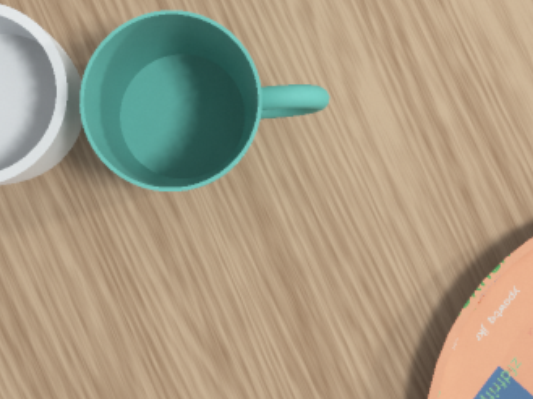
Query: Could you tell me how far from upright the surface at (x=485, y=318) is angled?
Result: 62 degrees
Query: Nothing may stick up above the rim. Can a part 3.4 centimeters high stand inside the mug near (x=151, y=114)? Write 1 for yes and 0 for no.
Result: 1
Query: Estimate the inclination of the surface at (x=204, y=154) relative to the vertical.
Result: 90 degrees
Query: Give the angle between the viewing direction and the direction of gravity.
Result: 2 degrees
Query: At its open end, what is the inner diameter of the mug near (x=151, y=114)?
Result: 6.9 centimeters
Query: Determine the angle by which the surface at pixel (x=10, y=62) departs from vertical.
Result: 90 degrees
